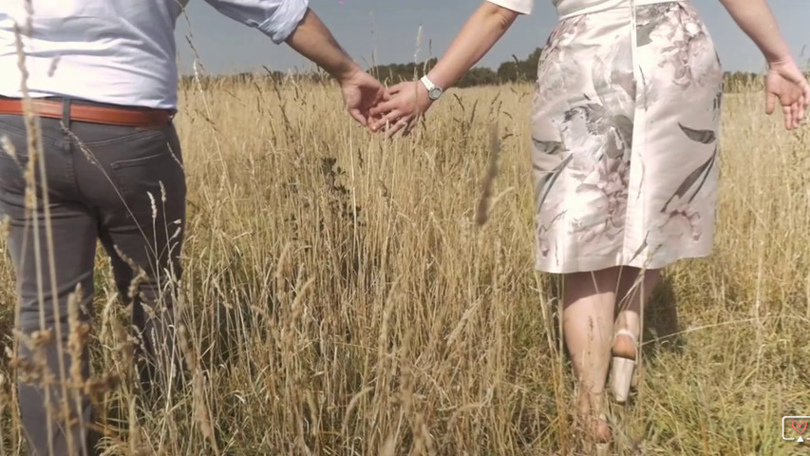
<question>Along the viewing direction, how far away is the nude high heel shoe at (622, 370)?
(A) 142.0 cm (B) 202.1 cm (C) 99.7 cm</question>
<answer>B</answer>
